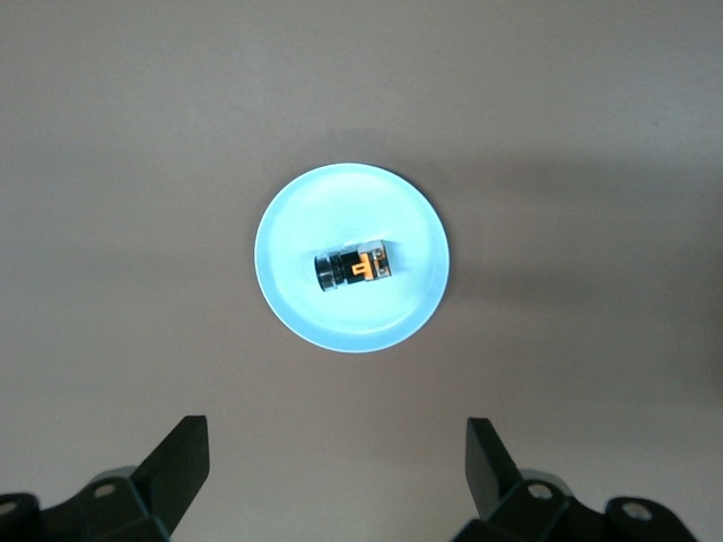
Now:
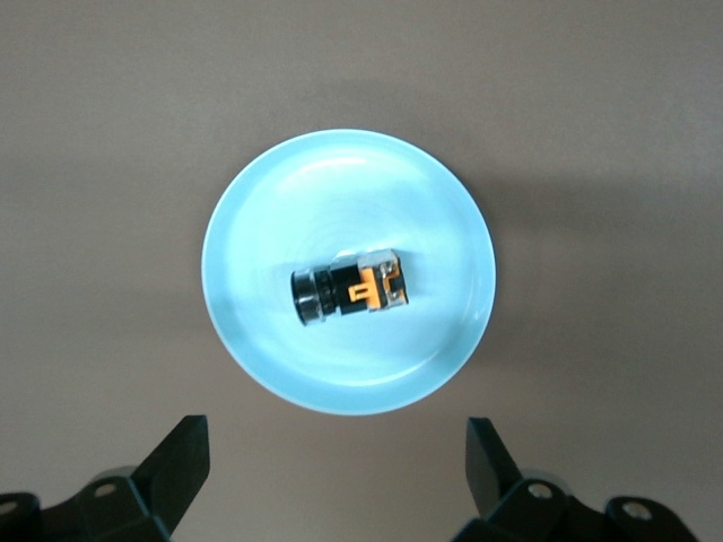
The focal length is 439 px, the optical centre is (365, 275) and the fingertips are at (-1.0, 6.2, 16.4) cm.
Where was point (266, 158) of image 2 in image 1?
[295, 183]
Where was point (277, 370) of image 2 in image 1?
[305, 323]
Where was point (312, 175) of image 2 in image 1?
[327, 192]
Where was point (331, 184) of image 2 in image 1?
[340, 198]
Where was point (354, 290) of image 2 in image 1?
[355, 268]
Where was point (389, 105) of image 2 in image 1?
[378, 145]
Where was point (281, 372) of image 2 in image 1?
[308, 324]
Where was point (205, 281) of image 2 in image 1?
[256, 264]
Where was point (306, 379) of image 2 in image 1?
[325, 330]
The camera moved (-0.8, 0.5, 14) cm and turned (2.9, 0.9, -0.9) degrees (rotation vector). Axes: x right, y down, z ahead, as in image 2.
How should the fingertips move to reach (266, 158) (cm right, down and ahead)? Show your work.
In image 1: (295, 183)
Lens distortion: small
Corrected for the turn = (295, 183) rotated by (-2.9, -0.9, 0.9) degrees = (290, 205)
Parallax in y = 205 - 158 = 47 px
Pixels from centre = 205 - 275 = -70 px
Depth = (focal length · move down - pixels from centre · move ahead) / parallax = (439 · 0.5 - (-70) · 14) / 47 = (219.5 - (-980)) / 47 = 1199.5 / 47 = 25.5 cm
Right of the camera = (x - centre x) · depth / focal length = (266 - 365) · 25.5 / 439 = -5.8 cm
Down from the camera = (y - centre y) · depth / focal length = (158 - 275) · 25.5 / 439 = -6.8 cm
From the fingertips = (right, down, depth) - fingertips = (-5.8, -6.8, 25.5) - (-1.0, 6.2, 16.4) = (-4.8, -13.0, 9.1) cm
Between the fingers? no
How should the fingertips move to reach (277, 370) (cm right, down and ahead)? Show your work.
In image 1: (305, 323)
Lens distortion: small
Corrected for the turn = (305, 323) rotated by (-2.9, -0.9, 0.9) degrees = (297, 345)
Parallax in y = 345 - 370 = -25 px
Pixels from centre = 345 - 275 = 70 px
Depth = (focal length · move down - pixels from centre · move ahead) / parallax = (439 · 0.5 - 70 · 14) / (-25) = (219.5 - 980) / (-25) = -760.5 / (-25) = 30.4 cm
Right of the camera = (x - centre x) · depth / focal length = (277 - 365) · 30.4 / 439 = -6.1 cm
Down from the camera = (y - centre y) · depth / focal length = (370 - 275) · 30.4 / 439 = 6.6 cm
From the fingertips = (right, down, depth) - fingertips = (-6.1, 6.6, 30.4) - (-1.0, 6.2, 16.4) = (-5.1, 0.4, 14.0) cm
Between the fingers? no
